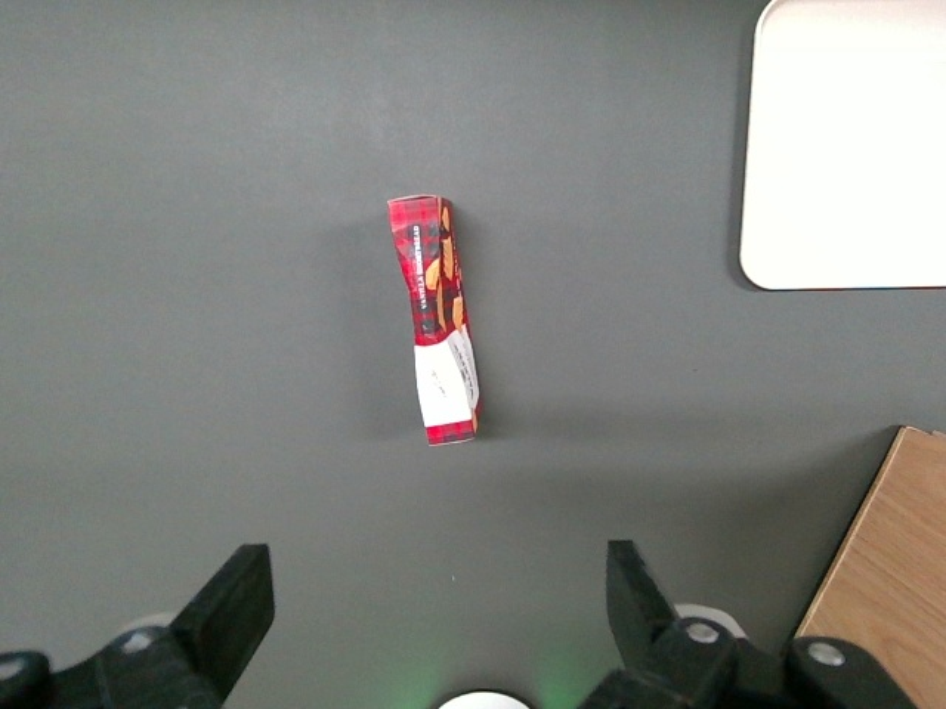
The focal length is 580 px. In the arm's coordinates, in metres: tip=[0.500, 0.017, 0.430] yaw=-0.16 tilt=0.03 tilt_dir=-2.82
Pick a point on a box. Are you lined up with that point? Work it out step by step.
Box: pixel (439, 319)
Where the gripper would land: (475, 337)
Offset right in the picture ≈ -0.028 m
Offset up in the picture ≈ 0.028 m
Picture right, in the arm's axes = (cos(yaw), sin(yaw)) = (cos(-0.16), sin(-0.16)) = (0.987, -0.159)
Picture up, in the arm's axes = (-sin(yaw), cos(yaw)) = (0.159, 0.987)
Move = offset right × picture right + offset up × picture up = -0.028 × (0.987, -0.159) + 0.028 × (0.159, 0.987) = (-0.023, 0.032) m
Target = tip + move = (0.500, 0.017) + (-0.023, 0.032) = (0.477, 0.049) m
Distance to move = √((-0.023)² + 0.032²) = 0.039 m
Lined up (within 0.02 m)? 0.039 ≥ 0.02, so no
